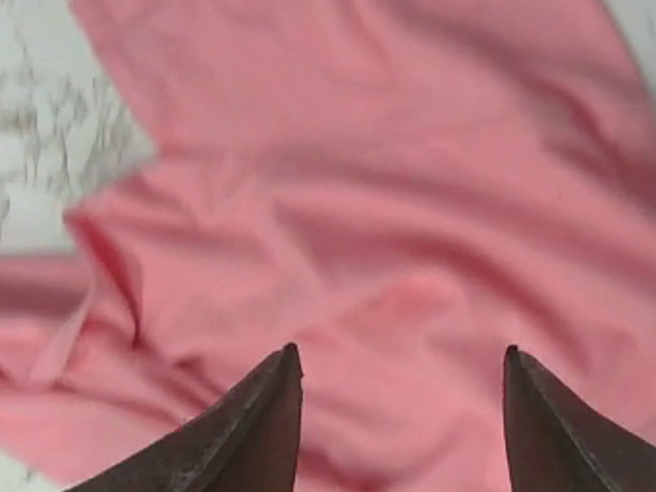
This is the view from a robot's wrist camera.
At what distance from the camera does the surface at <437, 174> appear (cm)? 27.7 cm
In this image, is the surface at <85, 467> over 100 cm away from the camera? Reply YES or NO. NO
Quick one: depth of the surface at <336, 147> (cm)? 29.1 cm
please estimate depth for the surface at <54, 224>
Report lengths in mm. 367 mm
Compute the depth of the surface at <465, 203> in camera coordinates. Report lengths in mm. 271 mm
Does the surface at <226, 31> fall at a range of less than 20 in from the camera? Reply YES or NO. YES
